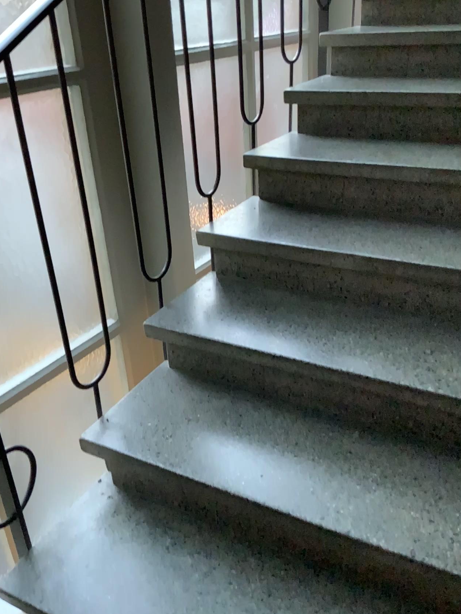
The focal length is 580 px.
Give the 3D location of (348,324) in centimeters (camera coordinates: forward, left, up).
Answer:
(154, -31, -5)

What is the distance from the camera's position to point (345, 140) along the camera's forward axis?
203 cm

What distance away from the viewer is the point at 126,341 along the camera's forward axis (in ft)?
7.51

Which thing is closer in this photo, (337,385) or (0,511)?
(337,385)

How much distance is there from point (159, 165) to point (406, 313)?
2.59 ft

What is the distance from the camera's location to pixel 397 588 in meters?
1.19

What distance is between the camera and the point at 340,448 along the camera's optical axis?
1349 mm

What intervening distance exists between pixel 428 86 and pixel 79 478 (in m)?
1.84

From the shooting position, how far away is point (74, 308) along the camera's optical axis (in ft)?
6.43

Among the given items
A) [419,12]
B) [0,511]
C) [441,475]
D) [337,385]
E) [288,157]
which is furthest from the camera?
[419,12]

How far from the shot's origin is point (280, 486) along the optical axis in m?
1.25

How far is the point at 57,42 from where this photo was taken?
46.2 inches

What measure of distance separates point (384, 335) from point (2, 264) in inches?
42.2

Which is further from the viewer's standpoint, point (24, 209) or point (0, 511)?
point (24, 209)

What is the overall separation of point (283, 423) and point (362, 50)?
5.12 feet

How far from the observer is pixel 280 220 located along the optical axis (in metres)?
1.83

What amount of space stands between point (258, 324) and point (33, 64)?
828mm

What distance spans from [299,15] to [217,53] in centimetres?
44

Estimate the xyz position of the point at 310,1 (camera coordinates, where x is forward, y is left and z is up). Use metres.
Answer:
(2.29, -0.32, 1.22)

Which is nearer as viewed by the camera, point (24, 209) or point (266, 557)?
point (266, 557)

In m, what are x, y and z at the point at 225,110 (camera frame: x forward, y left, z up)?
(2.48, 0.02, 0.84)

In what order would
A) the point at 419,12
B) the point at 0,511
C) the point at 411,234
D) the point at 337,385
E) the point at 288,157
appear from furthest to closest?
the point at 419,12
the point at 288,157
the point at 411,234
the point at 0,511
the point at 337,385

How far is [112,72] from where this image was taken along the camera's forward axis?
1.80 m
